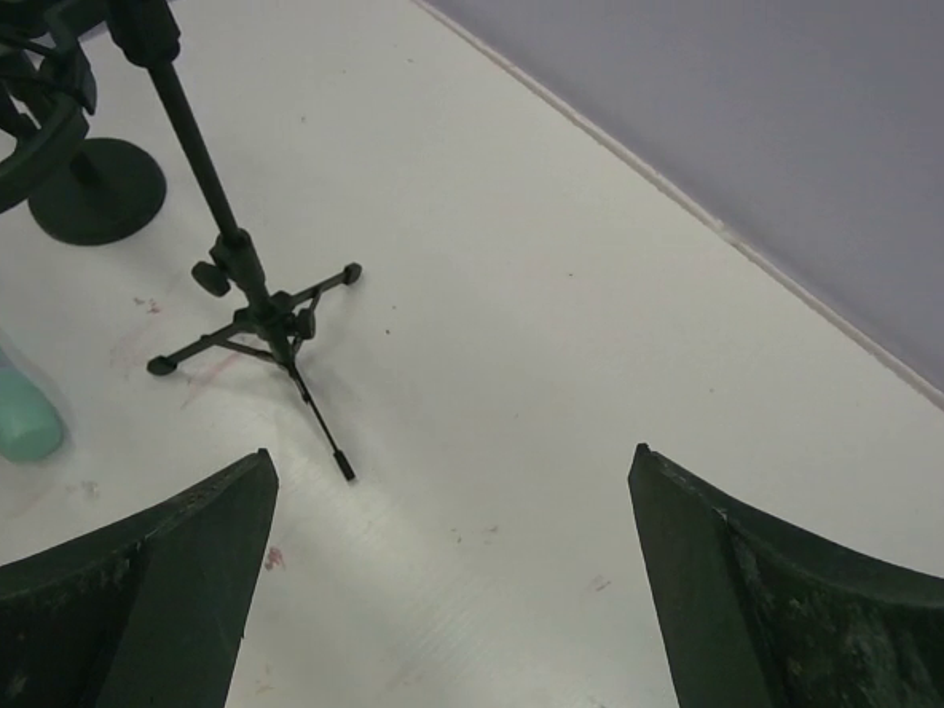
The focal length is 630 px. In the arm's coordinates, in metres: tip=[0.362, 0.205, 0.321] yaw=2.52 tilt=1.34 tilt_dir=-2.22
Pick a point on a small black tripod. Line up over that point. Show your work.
Small black tripod: at (142, 23)
Where the gripper would land: (426, 616)
Error right in the picture ≈ -0.111 m
Error up in the picture ≈ 0.164 m
Picture right, in the arm's axes = (cos(yaw), sin(yaw)) = (cos(2.52), sin(2.52)) = (-0.813, 0.582)
Picture up, in the arm's axes = (-sin(yaw), cos(yaw)) = (-0.582, -0.813)
Move = error right · picture right + error up · picture up = -0.111 · (-0.813, 0.582) + 0.164 · (-0.582, -0.813) = (-0.005, -0.198) m
Goal = tip + move = (0.362, 0.205) + (-0.005, -0.198) = (0.357, 0.007) m
Distance to move = √((-0.005)² + (-0.198)²) = 0.198 m
Lined up to begin with (within 0.02 m)? 0.198 ≥ 0.02, so no
